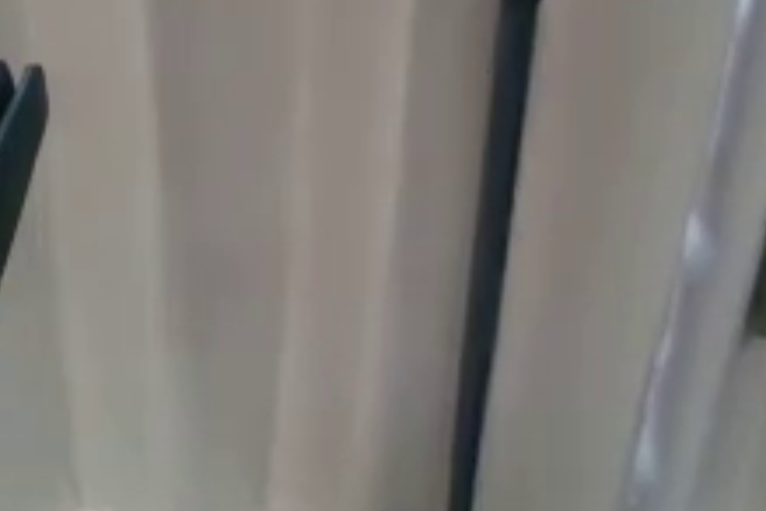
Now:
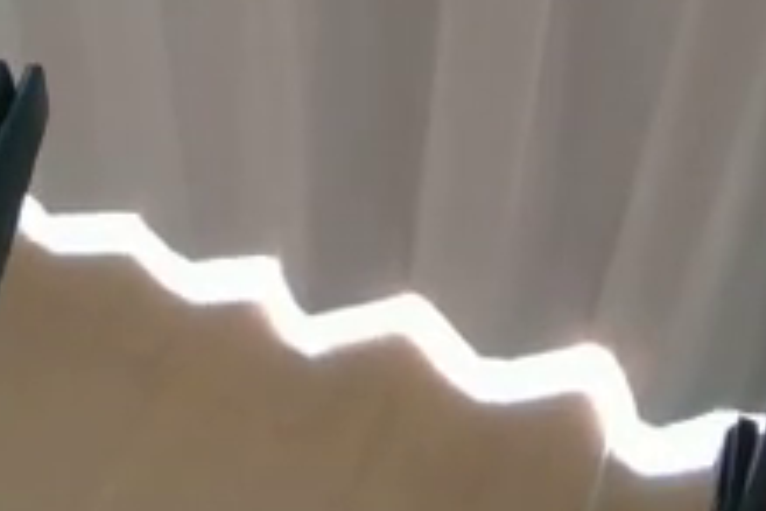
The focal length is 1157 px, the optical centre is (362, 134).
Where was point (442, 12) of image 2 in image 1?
[58, 269]
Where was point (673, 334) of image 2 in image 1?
out of view
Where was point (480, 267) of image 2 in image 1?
[149, 487]
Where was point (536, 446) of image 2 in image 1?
out of view
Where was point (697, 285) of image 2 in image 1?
[354, 476]
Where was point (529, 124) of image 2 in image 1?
[166, 364]
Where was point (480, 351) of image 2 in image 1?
out of view
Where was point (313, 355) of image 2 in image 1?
out of view
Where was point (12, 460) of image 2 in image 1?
out of view
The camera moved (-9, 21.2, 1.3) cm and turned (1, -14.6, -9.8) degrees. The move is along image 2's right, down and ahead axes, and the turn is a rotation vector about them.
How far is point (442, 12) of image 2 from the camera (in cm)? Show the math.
In image 1: (58, 269)
Lens distortion: small
Corrected for the turn = (58, 269) rotated by (-1, 14.6, 9.8) degrees = (338, 257)
Parallax in y = 257 - 12 = 245 px
Pixels from centre = 257 - 134 = 123 px
Depth = (focal length * move down - pixels from centre * move ahead) / parallax = (1157 * 21.2 - 123 * 1.3) / 245 = (24528.4 - 159.9) / 245 = 24368.5 / 245 = 99.5 cm
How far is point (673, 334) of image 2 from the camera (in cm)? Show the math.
In image 1: out of view, so can't triangulate
Depth by eye ≈ 103.3 cm
